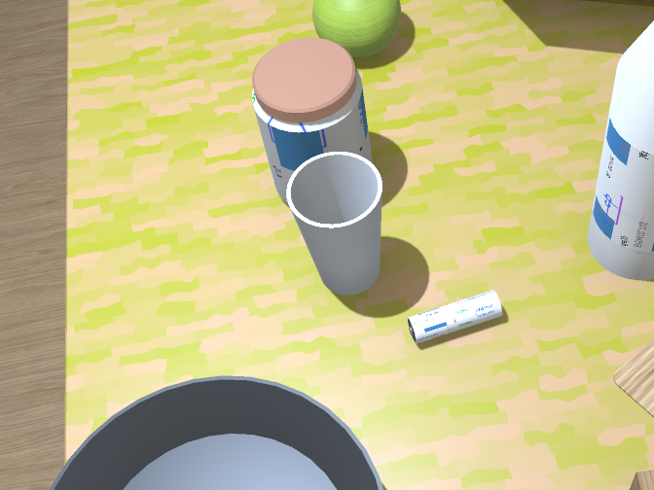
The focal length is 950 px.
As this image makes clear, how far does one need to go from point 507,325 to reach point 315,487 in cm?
19.3

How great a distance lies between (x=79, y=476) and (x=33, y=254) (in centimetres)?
102.2

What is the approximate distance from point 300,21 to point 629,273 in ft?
1.383

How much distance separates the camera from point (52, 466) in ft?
4.567

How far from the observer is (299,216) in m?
0.678

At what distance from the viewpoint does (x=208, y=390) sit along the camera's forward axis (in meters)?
0.686

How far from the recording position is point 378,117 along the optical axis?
86.7 centimetres

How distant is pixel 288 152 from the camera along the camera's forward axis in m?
0.745

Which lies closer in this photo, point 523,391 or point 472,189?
point 523,391

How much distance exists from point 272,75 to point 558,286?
0.908ft

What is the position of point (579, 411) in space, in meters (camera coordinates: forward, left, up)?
(0.682, -0.182, -0.120)

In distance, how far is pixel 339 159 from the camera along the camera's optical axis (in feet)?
2.329

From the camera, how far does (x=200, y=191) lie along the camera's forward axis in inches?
33.21

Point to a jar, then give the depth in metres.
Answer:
[308,105], 0.708 metres

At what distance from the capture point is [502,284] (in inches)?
29.53

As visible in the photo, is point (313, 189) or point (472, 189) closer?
point (313, 189)

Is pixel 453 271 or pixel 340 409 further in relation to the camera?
pixel 453 271

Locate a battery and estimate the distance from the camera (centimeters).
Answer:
[454,316], 71.6 centimeters

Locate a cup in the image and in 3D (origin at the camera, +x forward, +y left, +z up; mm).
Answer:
[334,201], at (744, -6, 34)

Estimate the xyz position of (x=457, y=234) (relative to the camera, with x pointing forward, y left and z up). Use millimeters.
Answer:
(782, -108, 8)
